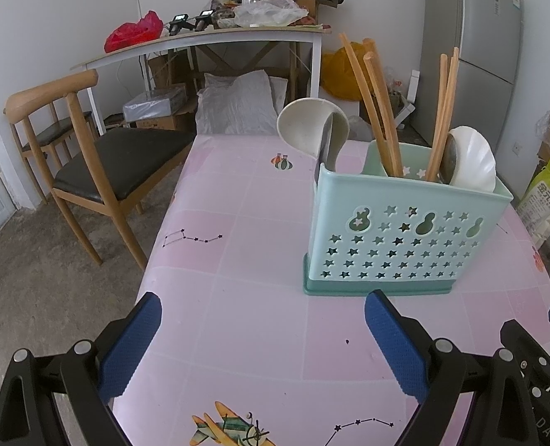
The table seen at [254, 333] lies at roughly 8.7 inches from the camera.
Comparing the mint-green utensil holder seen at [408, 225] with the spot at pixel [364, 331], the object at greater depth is the spot at pixel [364, 331].
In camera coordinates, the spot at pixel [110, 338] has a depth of 2.5 inches.
